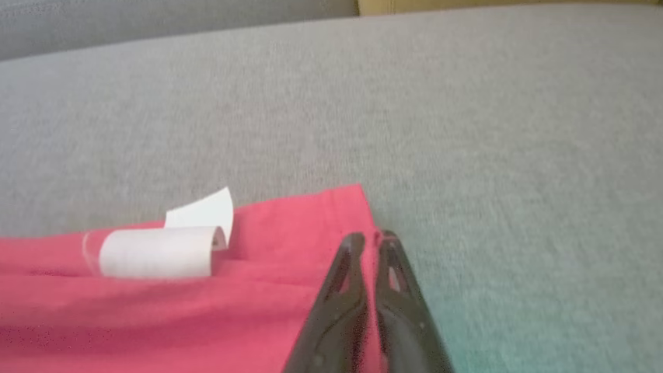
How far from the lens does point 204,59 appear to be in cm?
24.5

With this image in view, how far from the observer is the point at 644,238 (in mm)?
143

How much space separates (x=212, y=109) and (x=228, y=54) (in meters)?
0.06

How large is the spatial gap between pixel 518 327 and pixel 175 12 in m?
0.41

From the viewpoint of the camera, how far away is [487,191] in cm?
16.1

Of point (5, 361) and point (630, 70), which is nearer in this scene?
point (5, 361)

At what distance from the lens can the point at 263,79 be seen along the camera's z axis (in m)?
0.22

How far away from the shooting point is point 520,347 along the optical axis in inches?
4.87

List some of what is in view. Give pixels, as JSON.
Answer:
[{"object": "small white tag", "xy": [158, 252]}]

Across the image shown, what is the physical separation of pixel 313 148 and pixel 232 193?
0.04 meters

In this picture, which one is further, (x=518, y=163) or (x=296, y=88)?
(x=296, y=88)

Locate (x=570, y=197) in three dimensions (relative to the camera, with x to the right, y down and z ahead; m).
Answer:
(0.103, 0.005, 0.156)

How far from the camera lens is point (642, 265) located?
13.6 centimetres

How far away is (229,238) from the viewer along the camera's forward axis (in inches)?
5.87

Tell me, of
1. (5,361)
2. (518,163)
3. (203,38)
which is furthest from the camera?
(203,38)

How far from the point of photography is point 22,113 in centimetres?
22.7

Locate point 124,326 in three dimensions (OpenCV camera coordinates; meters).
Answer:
(-0.067, 0.045, 0.126)

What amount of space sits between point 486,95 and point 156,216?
0.17 metres
